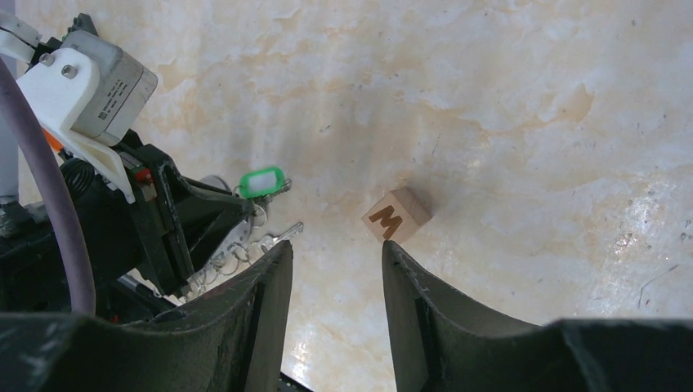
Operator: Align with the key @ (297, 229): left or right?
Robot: left
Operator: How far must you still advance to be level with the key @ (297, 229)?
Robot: 94 millimeters
